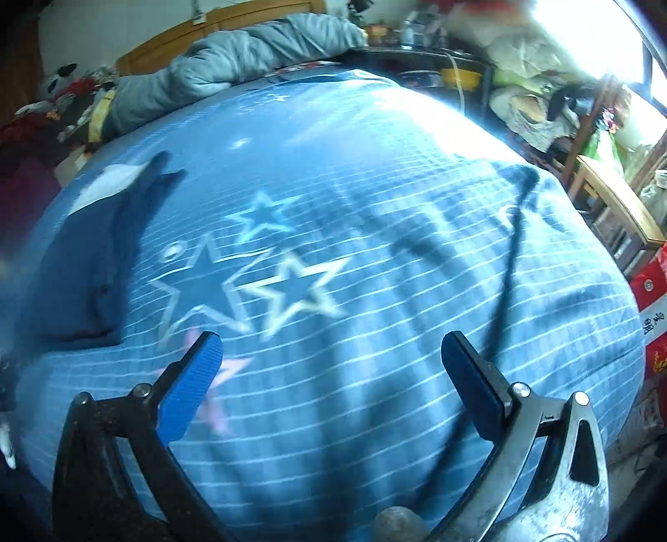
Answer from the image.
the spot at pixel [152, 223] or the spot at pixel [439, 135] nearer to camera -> Closer: the spot at pixel [152, 223]
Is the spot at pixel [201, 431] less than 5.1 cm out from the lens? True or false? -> False.
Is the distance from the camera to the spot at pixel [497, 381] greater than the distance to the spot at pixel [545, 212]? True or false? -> False.
